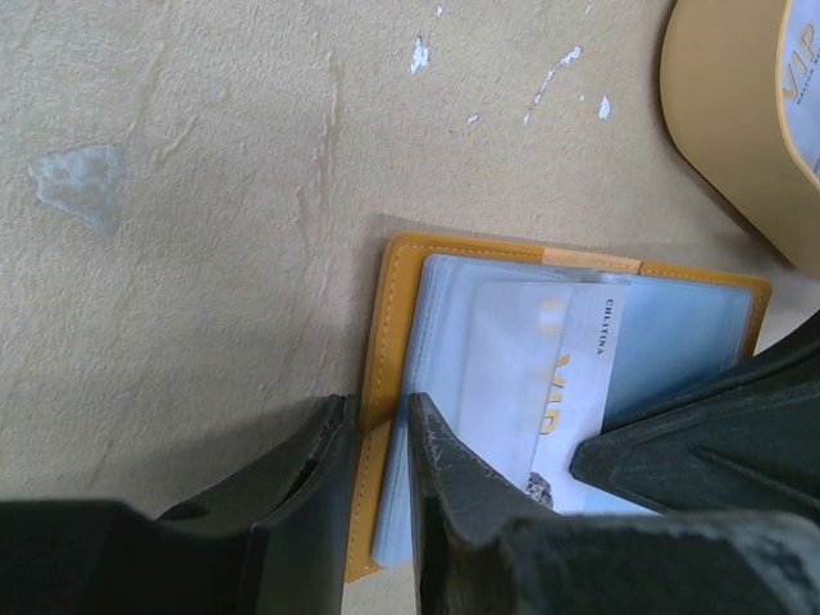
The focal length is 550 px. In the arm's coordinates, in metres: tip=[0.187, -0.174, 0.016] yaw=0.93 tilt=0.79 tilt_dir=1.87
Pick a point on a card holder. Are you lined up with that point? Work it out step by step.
Card holder: at (414, 246)
Going straight down, the gripper lands at: (373, 400)
Offset right in the image ≈ 0.012 m
Offset up in the image ≈ 0.043 m
Image right, in the arm's axes = (cos(yaw), sin(yaw)) = (cos(0.93), sin(0.93)) = (0.598, 0.802)
Image up, in the arm's axes = (-sin(yaw), cos(yaw)) = (-0.802, 0.598)
Move = offset right × image right + offset up × image up = 0.012 × (0.598, 0.802) + 0.043 × (-0.802, 0.598) = (-0.027, 0.035) m
New position = tip + move = (0.187, -0.174) + (-0.027, 0.035) = (0.160, -0.139) m
Length of the move = √((-0.027)² + 0.035²) = 0.044 m
Lined up (within 0.02 m)? 0.044 ≥ 0.02, so no
